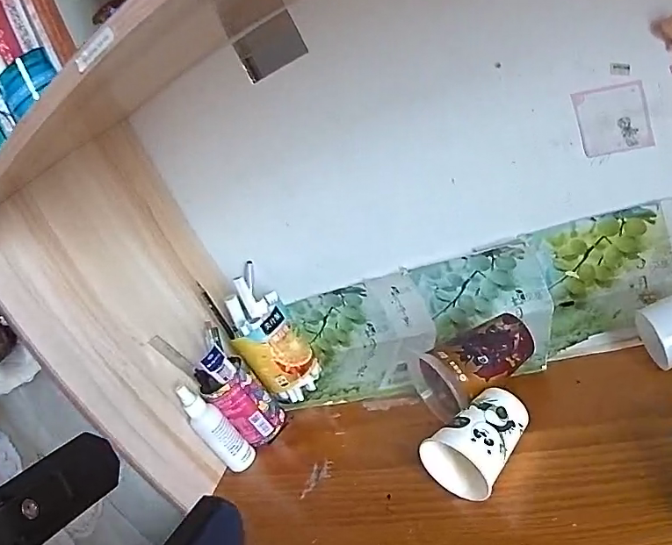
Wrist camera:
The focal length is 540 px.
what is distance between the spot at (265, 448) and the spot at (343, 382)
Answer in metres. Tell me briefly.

The distance is about 0.137 m.

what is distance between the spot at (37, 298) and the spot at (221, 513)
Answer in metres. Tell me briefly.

The distance is about 0.540 m.

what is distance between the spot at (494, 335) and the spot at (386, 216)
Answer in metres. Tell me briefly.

The distance is about 0.198 m.

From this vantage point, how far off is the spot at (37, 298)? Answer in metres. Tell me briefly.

The camera is 0.540 m from the spot at (37, 298).

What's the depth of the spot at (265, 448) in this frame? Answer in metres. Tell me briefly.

Depth: 0.682 m.

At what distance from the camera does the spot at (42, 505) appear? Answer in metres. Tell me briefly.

Depth: 0.120 m.

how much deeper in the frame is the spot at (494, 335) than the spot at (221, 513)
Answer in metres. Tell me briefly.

0.418 m behind.

